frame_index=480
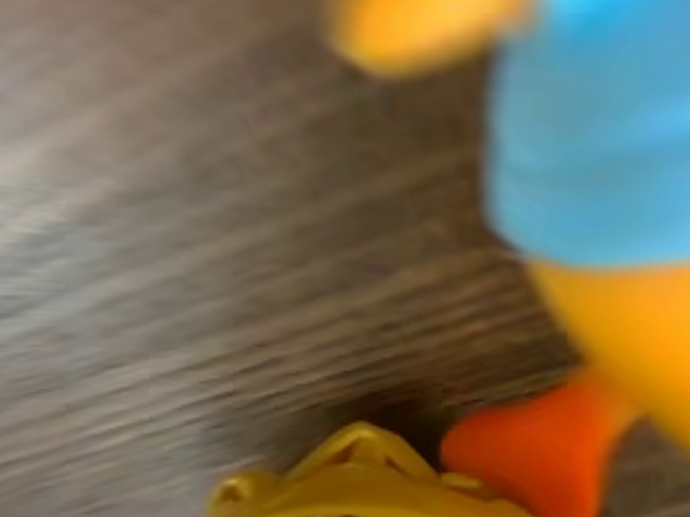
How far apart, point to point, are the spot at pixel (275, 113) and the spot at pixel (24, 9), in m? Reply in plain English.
The estimated distance from the spot at pixel (24, 9) to the spot at pixel (275, 113) is 0.031 m.
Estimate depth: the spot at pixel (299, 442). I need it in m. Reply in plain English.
The picture puts the spot at pixel (299, 442) at a depth of 0.112 m.
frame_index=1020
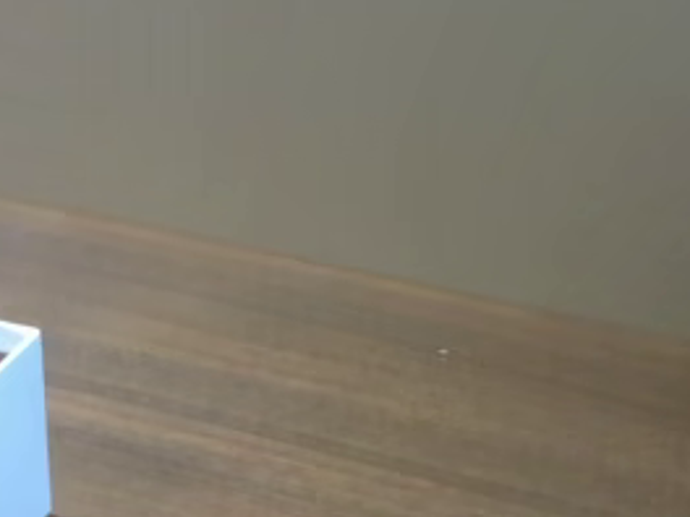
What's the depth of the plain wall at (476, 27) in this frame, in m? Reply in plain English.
Seen from the camera, the plain wall at (476, 27) lies at a depth of 0.562 m.
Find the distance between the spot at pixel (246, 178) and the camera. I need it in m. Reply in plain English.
From the lens, the spot at pixel (246, 178) is about 0.645 m away.
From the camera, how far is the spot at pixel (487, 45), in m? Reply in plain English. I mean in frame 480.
Measured from the camera, the spot at pixel (487, 45) is 0.092 m away.
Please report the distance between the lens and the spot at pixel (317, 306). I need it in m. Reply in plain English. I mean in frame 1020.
The spot at pixel (317, 306) lies at roughly 0.582 m from the camera.
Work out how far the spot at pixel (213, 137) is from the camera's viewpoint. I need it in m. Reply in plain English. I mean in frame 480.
Measured from the camera, the spot at pixel (213, 137) is 0.102 m away.
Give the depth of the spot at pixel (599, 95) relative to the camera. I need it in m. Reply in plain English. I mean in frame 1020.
Relative to the camera, the spot at pixel (599, 95) sits at a depth of 0.557 m.
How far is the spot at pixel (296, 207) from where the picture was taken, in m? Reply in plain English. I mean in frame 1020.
The distance from the camera to the spot at pixel (296, 207) is 0.644 m.
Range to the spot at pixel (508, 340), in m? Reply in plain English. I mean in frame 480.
The spot at pixel (508, 340) sits 0.103 m from the camera.
